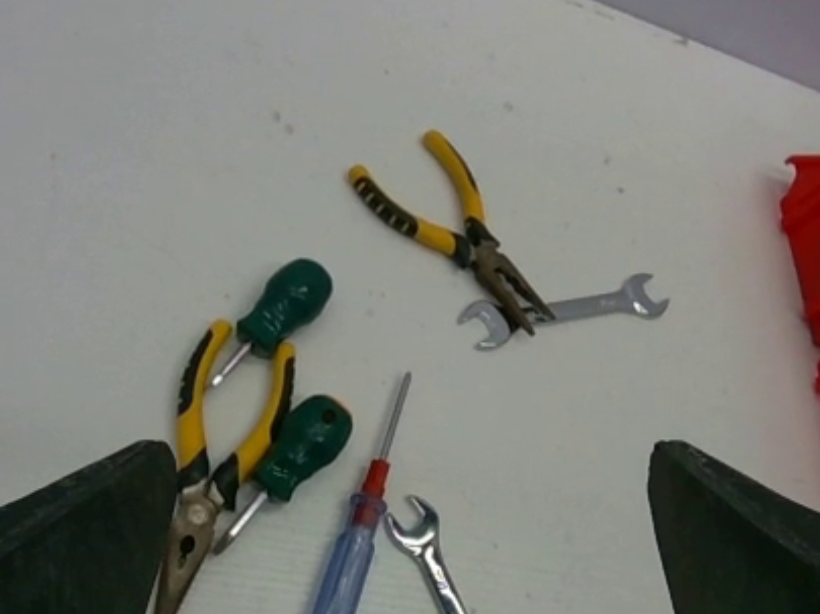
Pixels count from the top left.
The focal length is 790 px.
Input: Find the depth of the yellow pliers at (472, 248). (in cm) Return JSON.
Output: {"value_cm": 51.2}
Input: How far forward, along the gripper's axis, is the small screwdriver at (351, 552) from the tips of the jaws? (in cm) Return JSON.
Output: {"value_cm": 10.0}
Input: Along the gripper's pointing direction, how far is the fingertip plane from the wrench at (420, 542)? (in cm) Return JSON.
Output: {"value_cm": 11.7}
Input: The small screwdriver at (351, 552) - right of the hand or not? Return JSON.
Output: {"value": false}
